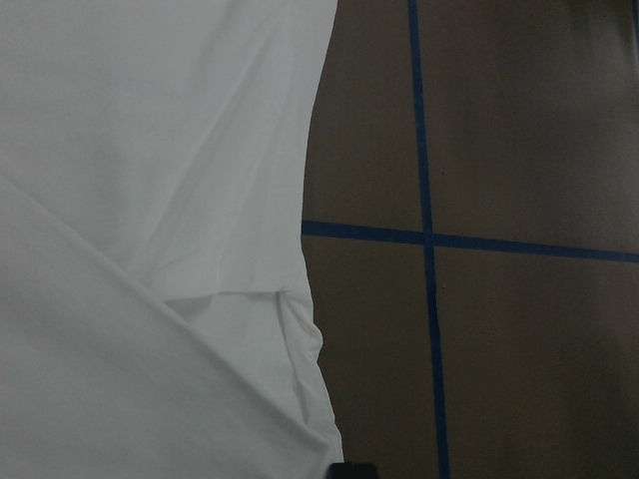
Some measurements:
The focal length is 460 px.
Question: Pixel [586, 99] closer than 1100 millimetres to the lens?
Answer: Yes.

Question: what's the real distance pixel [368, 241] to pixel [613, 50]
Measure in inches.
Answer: Approx. 18.9 inches.

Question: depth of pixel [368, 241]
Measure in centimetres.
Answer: Approx. 33.2 centimetres.

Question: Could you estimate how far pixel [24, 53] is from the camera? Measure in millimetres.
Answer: Approx. 240 millimetres.

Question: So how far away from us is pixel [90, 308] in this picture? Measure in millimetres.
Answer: Approx. 228 millimetres.

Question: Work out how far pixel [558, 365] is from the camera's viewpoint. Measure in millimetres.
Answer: Approx. 413 millimetres.

